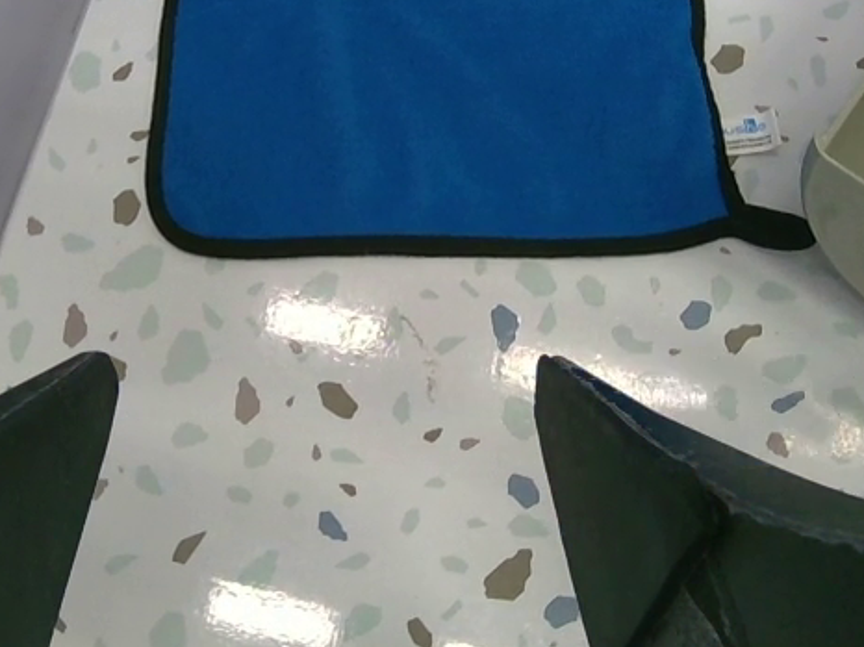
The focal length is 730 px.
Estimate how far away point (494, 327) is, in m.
0.341
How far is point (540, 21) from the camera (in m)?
0.374
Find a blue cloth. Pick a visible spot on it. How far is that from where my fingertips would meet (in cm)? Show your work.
Where the fingertips would meet: pixel (322, 368), depth ≈ 14.8 cm
Blue cloth: pixel (427, 39), depth ≈ 37.5 cm
Forward = object depth - fingertip depth = 37.5 - 14.8 = 22.7 cm
Right of the fingertips ≈ 4.2 cm
Down from the fingertips ≈ -13.3 cm
Total distance = √(forward² + right² + down²) = √(22.7² + 4.2² + (-13.3)²) = 26.6 cm
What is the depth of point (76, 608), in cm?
32.2
